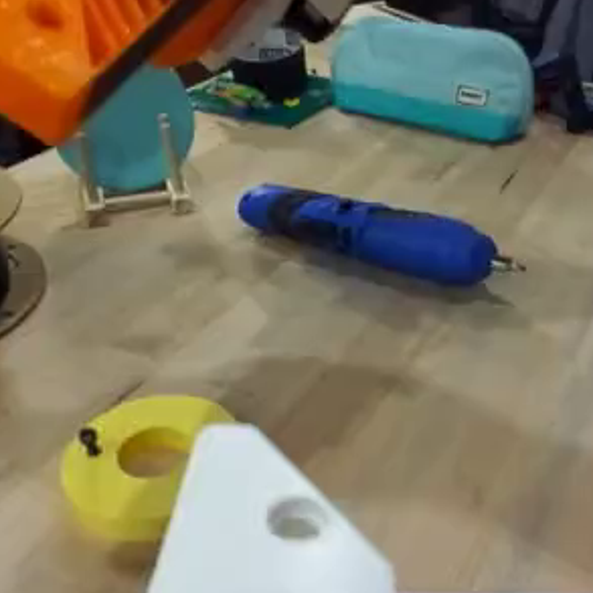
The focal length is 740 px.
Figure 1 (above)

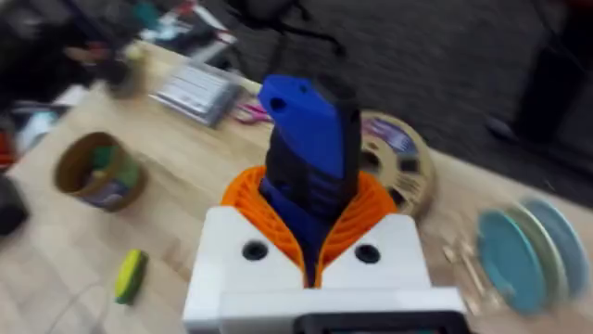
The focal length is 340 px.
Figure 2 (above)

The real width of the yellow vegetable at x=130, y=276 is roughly 4 centimetres.
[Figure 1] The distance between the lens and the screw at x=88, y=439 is 36 centimetres.
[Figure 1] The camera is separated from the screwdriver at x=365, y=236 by 53 centimetres.
